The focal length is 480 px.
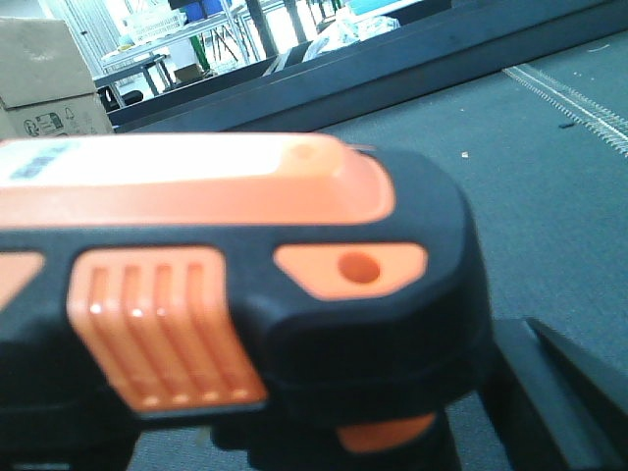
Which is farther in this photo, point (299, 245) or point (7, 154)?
point (7, 154)

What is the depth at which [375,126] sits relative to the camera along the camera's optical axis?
2.011ft

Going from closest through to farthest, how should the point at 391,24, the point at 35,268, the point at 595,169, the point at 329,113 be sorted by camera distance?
1. the point at 35,268
2. the point at 595,169
3. the point at 329,113
4. the point at 391,24

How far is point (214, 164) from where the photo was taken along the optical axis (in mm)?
88

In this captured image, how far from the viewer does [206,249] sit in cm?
7.1

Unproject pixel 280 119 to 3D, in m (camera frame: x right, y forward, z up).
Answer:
(-0.047, 0.677, 0.142)

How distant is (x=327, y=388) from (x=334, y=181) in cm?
3.6

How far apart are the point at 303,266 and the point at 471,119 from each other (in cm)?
50.4

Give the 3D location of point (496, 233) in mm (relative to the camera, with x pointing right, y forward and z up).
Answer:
(127, 338, -9)

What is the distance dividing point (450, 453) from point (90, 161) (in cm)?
8.9

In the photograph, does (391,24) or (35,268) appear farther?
(391,24)

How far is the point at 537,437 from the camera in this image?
9.7 centimetres

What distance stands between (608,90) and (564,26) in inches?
6.85

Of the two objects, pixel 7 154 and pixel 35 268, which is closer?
pixel 35 268

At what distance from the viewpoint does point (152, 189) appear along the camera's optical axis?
8.0 cm

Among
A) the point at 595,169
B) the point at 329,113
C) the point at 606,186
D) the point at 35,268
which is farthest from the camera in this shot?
the point at 329,113

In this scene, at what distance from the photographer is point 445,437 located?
0.092 meters

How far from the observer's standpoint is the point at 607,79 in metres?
0.490

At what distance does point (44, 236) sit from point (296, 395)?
0.137 ft

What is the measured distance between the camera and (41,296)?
0.231 ft

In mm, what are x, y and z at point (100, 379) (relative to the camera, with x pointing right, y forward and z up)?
(-29, 66, -21)

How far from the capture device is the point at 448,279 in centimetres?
6.4

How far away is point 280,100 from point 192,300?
618mm
